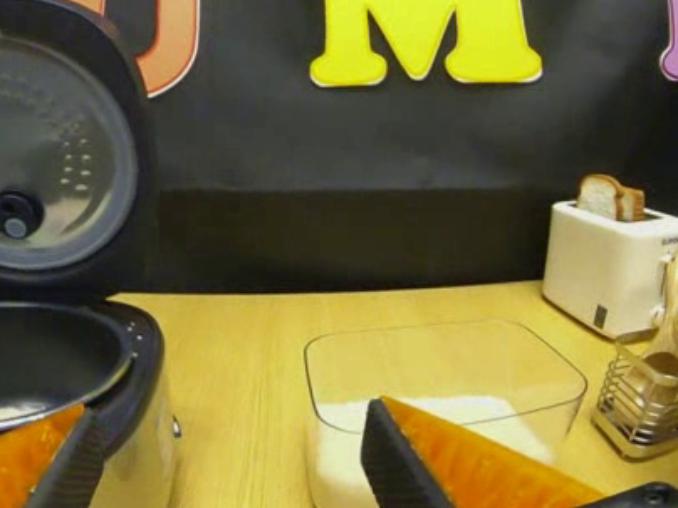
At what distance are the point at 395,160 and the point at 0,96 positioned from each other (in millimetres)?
561

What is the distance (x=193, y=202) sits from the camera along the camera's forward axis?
2.543 ft

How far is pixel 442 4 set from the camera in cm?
67.2

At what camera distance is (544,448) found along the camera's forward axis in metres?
0.327

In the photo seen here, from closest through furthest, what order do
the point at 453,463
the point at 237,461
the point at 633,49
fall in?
the point at 453,463, the point at 237,461, the point at 633,49

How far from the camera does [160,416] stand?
0.279 metres

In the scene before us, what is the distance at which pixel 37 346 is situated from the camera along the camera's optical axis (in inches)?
12.77

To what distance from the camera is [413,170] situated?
2.474 ft

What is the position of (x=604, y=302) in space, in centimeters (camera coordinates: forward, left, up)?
(59.2, -32.6, -7.5)

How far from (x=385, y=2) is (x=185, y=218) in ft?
1.559

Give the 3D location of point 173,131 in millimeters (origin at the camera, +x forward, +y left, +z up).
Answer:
(759, 249, 210)

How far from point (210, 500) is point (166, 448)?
8.5cm

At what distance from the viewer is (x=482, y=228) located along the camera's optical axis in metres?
0.789

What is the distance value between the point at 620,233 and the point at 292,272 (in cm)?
48.2

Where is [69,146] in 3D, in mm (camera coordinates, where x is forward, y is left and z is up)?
(309, 175, 78)

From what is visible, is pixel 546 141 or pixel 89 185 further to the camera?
pixel 546 141

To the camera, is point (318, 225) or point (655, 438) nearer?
point (655, 438)

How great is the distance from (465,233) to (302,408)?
426 millimetres

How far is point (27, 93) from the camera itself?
280 millimetres

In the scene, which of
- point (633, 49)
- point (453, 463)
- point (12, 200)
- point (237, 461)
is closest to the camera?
point (453, 463)

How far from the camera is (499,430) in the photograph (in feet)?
1.003

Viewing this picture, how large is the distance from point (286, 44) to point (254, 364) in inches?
19.89

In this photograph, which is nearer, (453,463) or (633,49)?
(453,463)
